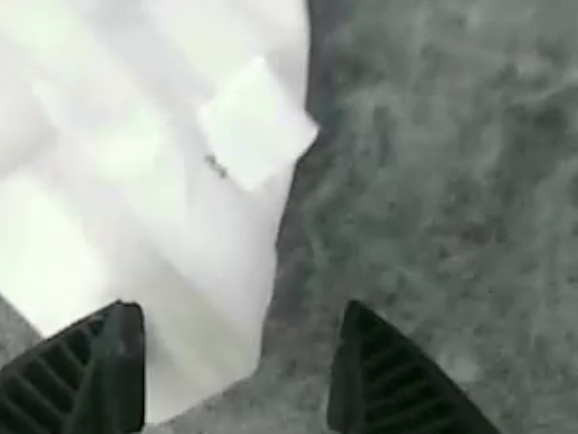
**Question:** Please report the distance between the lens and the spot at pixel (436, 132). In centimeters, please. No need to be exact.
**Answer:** ~14 centimeters.

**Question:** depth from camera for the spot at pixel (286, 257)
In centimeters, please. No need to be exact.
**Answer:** ~14 centimeters.

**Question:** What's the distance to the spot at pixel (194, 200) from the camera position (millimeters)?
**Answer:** ~125 millimeters.

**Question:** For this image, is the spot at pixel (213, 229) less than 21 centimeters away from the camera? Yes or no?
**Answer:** Yes.

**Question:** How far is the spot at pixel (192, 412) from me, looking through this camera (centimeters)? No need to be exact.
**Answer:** ~15 centimeters.

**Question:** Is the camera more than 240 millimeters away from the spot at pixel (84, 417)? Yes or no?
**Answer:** No.

